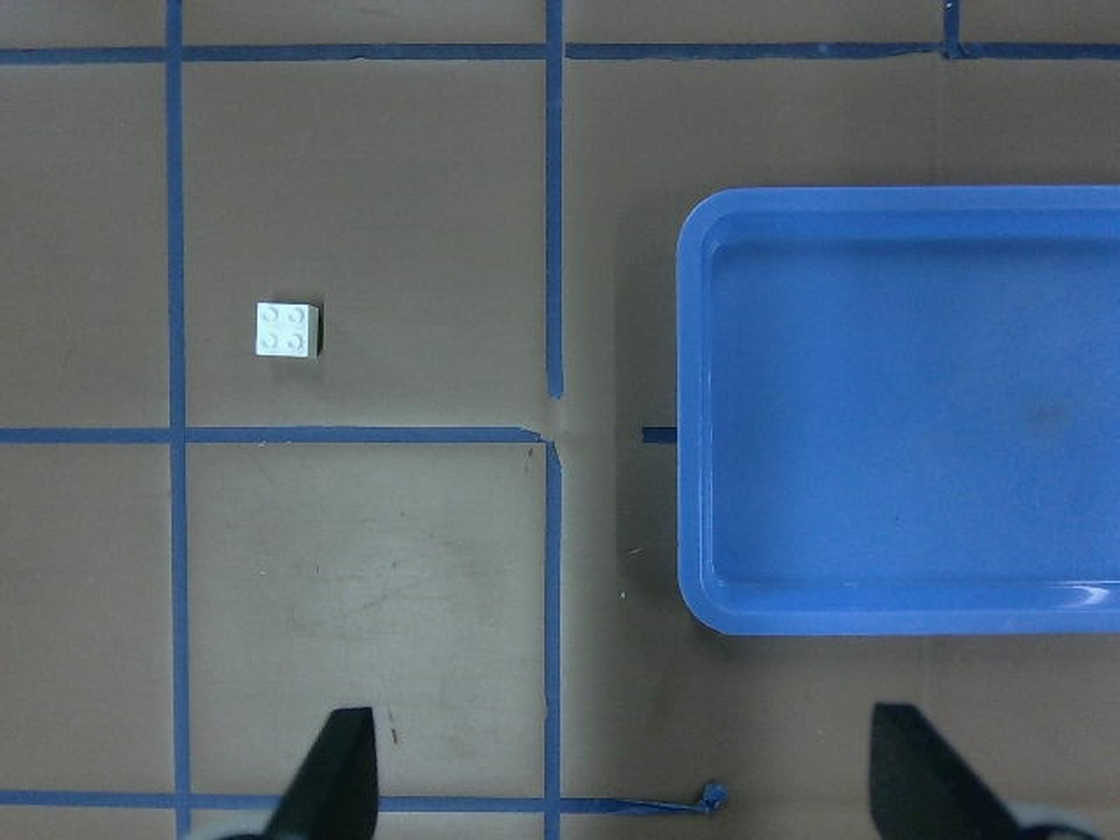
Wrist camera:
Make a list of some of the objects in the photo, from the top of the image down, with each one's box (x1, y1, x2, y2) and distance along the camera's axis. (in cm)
1. blue plastic tray: [677, 187, 1120, 635], 51.1 cm
2. white toy brick: [256, 303, 318, 359], 50.5 cm

